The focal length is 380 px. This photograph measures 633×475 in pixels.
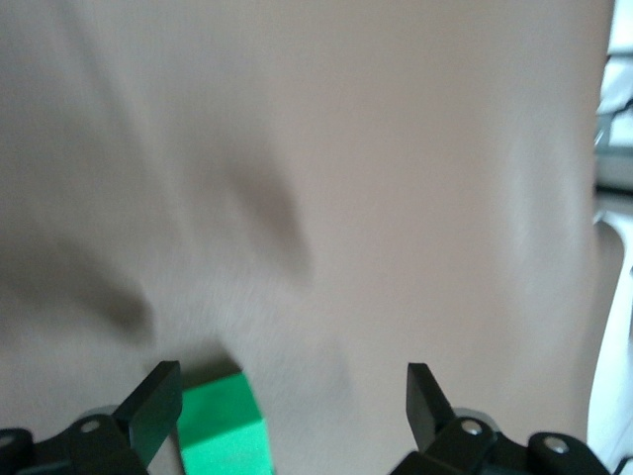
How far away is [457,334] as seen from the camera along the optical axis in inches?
10.31

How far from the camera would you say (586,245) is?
299 mm

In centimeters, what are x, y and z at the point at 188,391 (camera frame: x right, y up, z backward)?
(-6.3, -7.2, -18.2)

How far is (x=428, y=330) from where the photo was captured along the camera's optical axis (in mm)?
248

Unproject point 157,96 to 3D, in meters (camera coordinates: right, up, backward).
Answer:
(-0.060, 0.054, -0.142)

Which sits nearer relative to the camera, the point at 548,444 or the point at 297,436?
the point at 548,444

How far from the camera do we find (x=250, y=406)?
172 mm

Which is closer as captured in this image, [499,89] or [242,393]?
[242,393]

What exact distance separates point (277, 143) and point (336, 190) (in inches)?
1.50

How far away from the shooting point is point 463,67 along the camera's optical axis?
202mm

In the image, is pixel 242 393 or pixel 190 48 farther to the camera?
pixel 242 393

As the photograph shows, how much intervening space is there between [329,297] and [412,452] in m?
0.12

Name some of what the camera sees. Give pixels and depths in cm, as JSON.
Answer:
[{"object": "green cube", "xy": [226, 424], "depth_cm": 16.3}]

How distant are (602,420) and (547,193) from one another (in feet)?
0.99

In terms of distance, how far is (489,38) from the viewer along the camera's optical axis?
204mm

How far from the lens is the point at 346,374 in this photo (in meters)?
0.23

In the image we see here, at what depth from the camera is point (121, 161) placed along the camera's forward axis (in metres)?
0.14

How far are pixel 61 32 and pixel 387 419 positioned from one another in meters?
0.26
